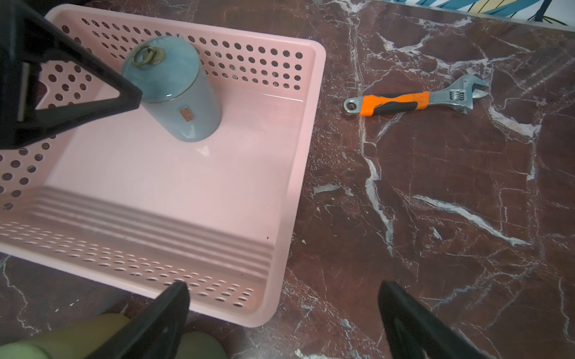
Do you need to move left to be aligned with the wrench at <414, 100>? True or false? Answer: False.
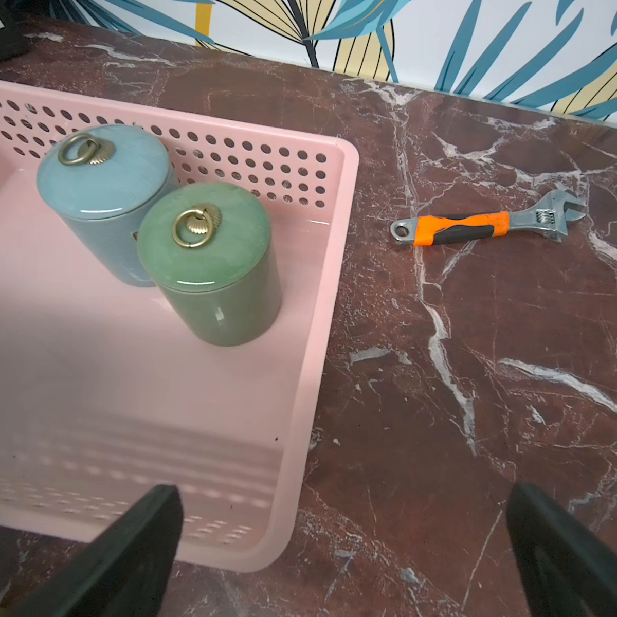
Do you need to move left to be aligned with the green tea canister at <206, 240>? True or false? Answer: True.
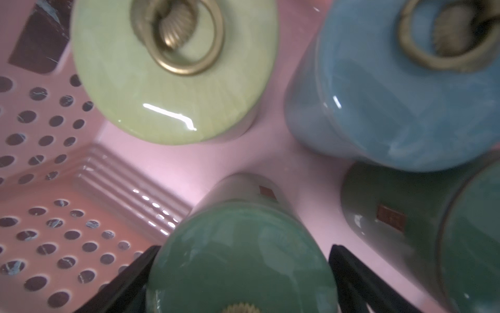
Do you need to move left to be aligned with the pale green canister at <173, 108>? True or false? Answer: True.
